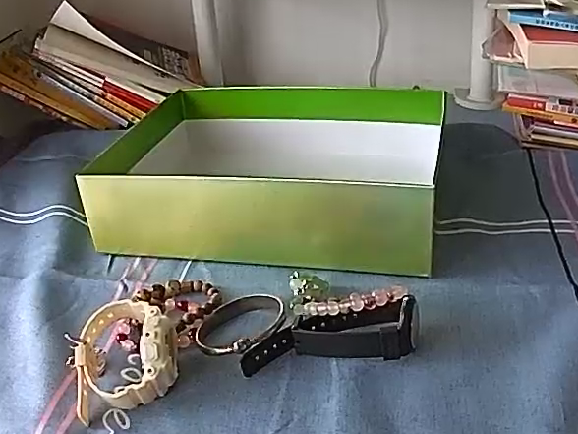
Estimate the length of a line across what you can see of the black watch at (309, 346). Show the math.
Actual size ≈ 10.6 cm
Opposite edges: (241, 361), (416, 324)
Size in the image = √((416 - 241)² + (361 - 324)²) = 179 px
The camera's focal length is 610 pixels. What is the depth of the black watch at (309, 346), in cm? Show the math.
Distance = focal length · actual size / size in the image = 610 · 10.6 / 179 = 36.1 cm
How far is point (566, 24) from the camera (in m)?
0.499
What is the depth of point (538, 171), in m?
0.556
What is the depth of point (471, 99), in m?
0.732
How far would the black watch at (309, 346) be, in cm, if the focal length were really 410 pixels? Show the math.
Distance = focal length · actual size / size in the image = 410 · 10.6 / 179 = 24.3 cm
